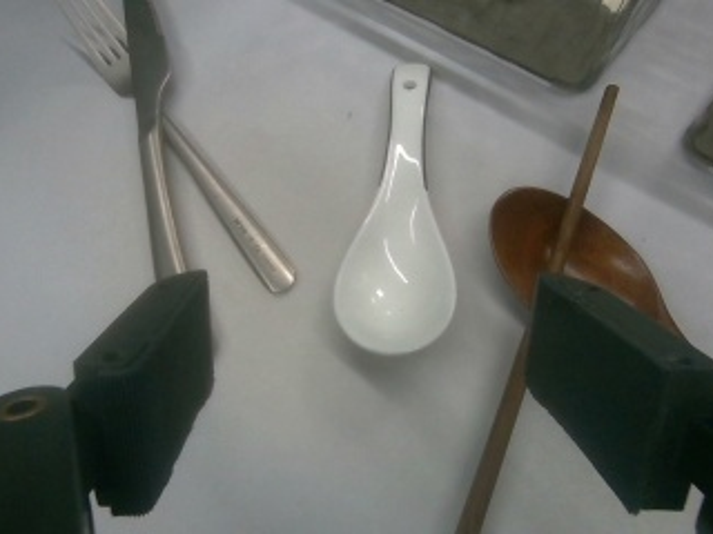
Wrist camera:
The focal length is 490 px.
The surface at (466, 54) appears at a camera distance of 22.1 cm.
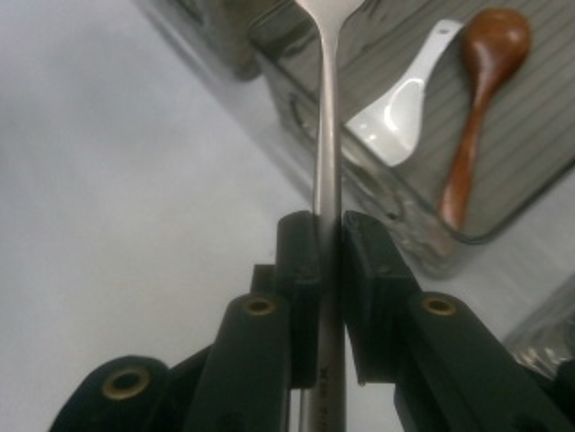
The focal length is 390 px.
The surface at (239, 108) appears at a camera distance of 27.8 cm.
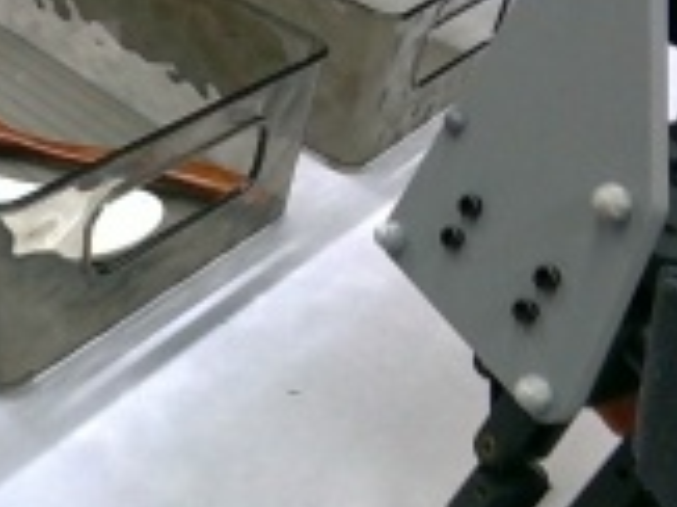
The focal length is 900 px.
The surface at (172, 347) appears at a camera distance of 30.3 cm.
